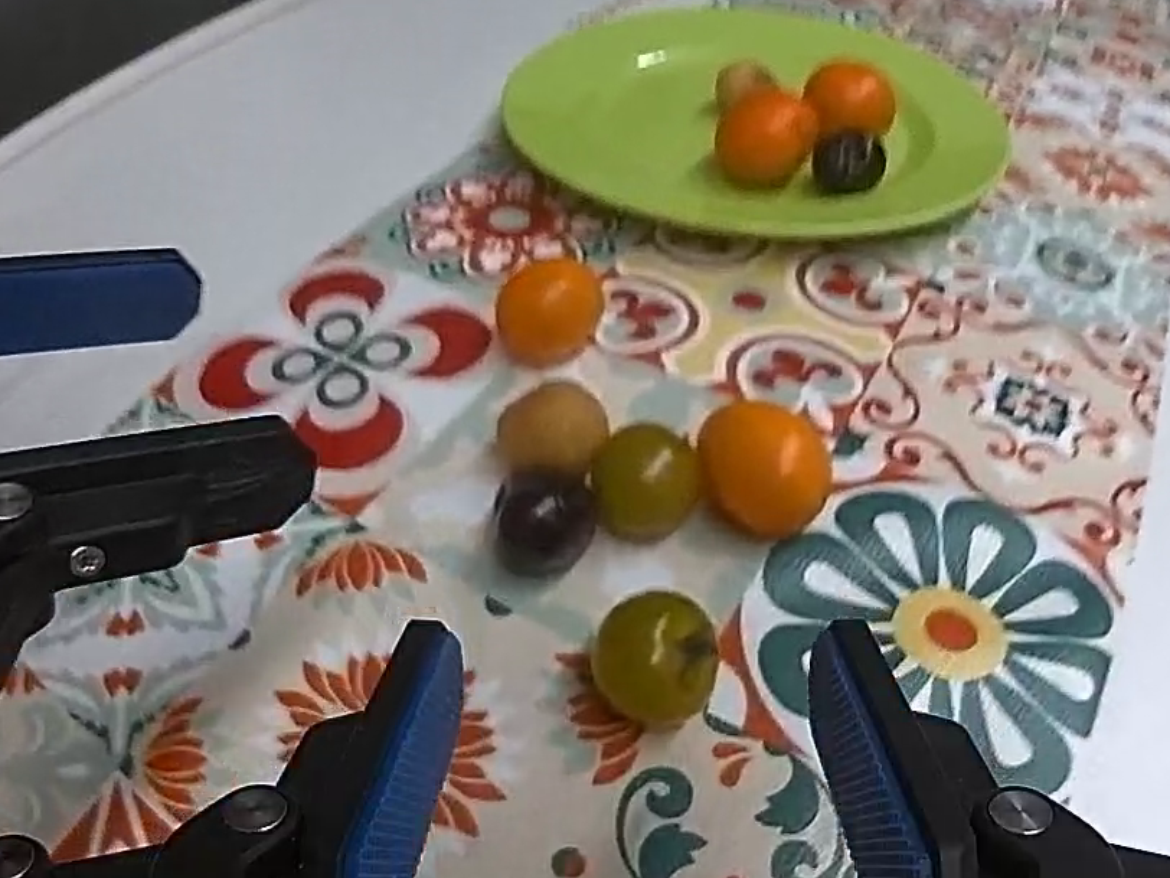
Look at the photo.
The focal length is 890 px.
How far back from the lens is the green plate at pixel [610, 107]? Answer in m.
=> around 0.385 meters
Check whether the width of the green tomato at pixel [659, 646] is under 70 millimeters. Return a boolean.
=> true
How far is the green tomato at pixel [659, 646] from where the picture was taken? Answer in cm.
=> around 17.6 centimeters
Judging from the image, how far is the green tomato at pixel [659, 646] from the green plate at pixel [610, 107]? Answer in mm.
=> around 277 millimeters
